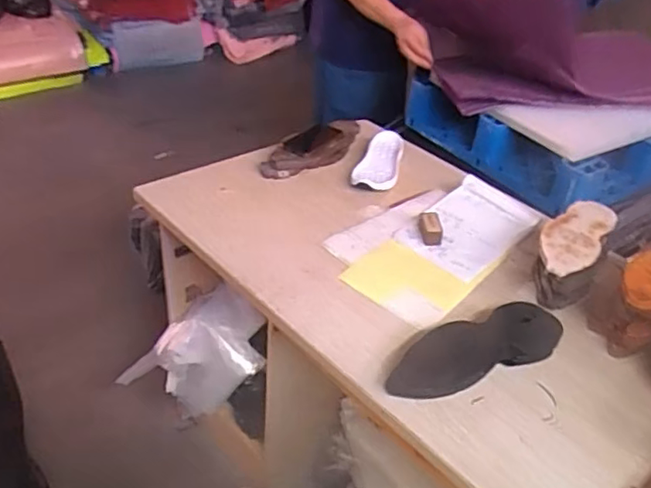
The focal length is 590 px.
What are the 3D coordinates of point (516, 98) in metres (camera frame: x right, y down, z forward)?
(0.475, -0.361, 1.423)

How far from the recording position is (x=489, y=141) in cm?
148.3

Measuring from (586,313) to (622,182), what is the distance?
0.603m

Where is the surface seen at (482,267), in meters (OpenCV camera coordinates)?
(0.302, 0.044, 1.112)

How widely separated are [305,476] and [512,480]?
791 mm

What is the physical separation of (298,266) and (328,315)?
131 mm

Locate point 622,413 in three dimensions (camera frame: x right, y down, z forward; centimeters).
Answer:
(45.6, 26.0, 87.3)

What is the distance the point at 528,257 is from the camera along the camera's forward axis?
1154 mm

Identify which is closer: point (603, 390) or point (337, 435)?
point (603, 390)

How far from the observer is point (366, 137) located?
1.512 meters

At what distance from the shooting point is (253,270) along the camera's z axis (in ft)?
3.455

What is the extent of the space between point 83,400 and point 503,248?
1.207 meters

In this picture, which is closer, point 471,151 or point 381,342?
point 381,342

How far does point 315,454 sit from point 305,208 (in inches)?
24.15

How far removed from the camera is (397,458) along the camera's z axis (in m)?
1.273

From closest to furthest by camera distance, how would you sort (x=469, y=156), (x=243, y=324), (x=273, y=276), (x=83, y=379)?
(x=273, y=276)
(x=243, y=324)
(x=469, y=156)
(x=83, y=379)

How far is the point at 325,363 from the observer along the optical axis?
0.898 metres

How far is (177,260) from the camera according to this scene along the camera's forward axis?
1.401m

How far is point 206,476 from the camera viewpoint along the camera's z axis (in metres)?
1.538

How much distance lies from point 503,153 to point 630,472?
2.931 ft

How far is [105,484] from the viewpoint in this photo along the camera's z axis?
1520mm

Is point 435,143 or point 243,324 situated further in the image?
point 435,143

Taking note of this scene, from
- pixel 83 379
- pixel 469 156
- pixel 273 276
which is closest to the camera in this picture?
pixel 273 276
